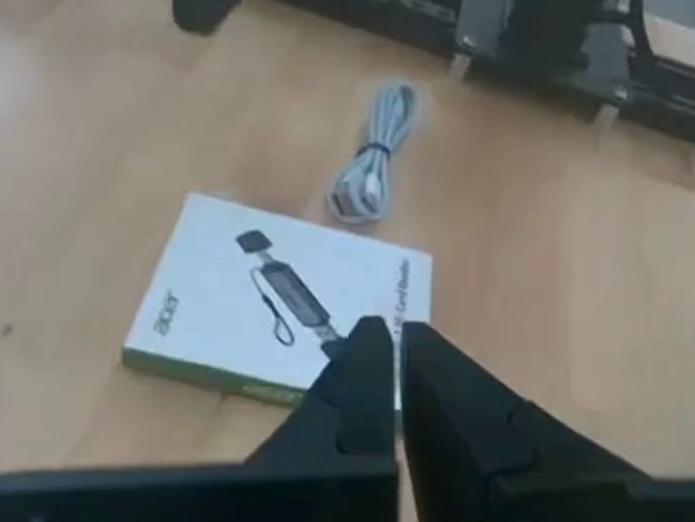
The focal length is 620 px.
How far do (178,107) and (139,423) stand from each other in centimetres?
18.5

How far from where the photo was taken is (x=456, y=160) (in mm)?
366

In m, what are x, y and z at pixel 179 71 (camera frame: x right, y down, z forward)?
(-0.098, -0.111, 0.361)

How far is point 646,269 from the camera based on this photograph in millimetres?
342

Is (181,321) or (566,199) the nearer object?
(181,321)

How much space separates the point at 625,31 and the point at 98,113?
15.61 inches

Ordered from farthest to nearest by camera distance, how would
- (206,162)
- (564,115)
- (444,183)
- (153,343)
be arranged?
(564,115) → (444,183) → (206,162) → (153,343)

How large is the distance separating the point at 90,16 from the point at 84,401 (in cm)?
25.7

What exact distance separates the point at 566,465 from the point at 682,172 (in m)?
0.414

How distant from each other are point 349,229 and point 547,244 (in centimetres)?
11.2

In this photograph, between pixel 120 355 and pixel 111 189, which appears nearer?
pixel 120 355

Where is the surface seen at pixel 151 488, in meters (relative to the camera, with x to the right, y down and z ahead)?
(-0.011, 0.013, 0.035)

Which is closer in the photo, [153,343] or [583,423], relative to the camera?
[153,343]

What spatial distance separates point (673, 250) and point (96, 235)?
314 millimetres

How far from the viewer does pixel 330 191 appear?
1.063 ft

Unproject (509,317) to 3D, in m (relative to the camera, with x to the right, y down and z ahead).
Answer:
(0.078, 0.027, 0.299)

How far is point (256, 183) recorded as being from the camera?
31.6 cm

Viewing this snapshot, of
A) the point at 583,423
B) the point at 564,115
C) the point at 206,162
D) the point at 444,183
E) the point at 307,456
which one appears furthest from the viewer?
the point at 564,115

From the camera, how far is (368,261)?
10.98 inches

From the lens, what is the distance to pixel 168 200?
0.973 ft

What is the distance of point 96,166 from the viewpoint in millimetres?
300

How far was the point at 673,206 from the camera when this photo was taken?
1.267 feet

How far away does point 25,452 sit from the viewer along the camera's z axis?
8.25 inches
